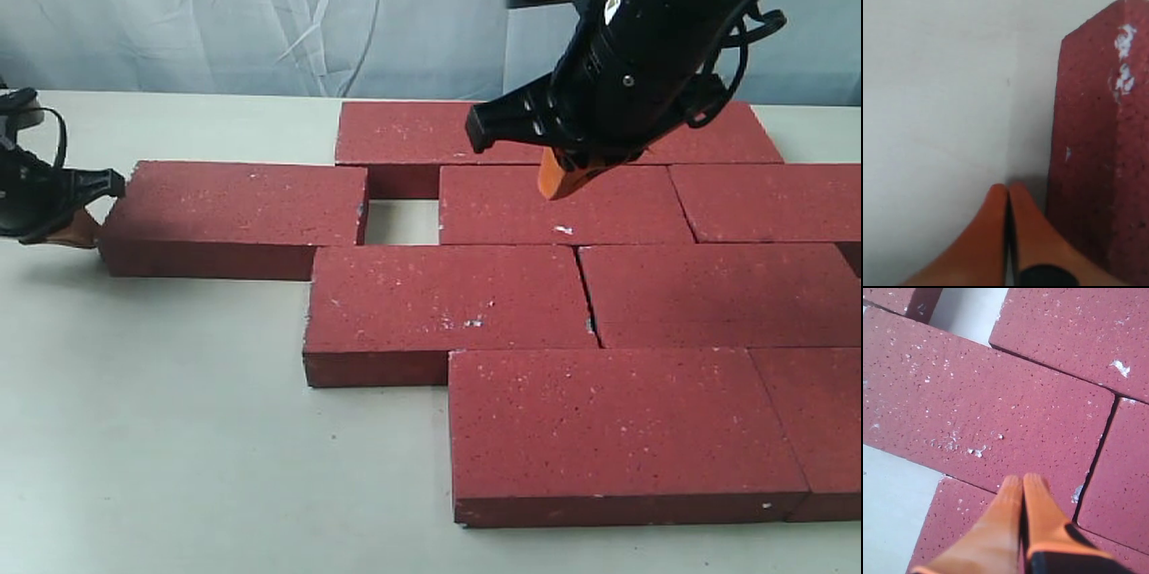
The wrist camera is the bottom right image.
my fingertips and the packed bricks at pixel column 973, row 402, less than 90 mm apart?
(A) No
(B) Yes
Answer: (A)
